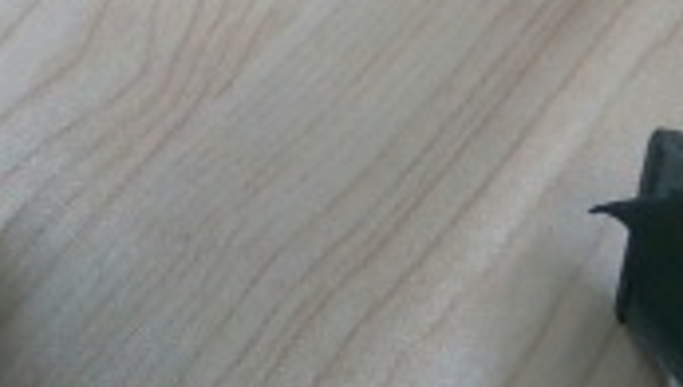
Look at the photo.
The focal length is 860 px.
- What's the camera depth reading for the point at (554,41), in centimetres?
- 12.1 centimeters
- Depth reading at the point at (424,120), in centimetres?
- 11.3 centimeters
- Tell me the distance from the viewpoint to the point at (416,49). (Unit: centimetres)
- 11.8 centimeters
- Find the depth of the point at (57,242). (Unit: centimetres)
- 10.0 centimeters
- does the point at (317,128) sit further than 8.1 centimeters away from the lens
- yep
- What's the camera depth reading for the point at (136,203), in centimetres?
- 10.3 centimeters
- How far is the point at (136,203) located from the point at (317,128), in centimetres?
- 2.5 centimeters
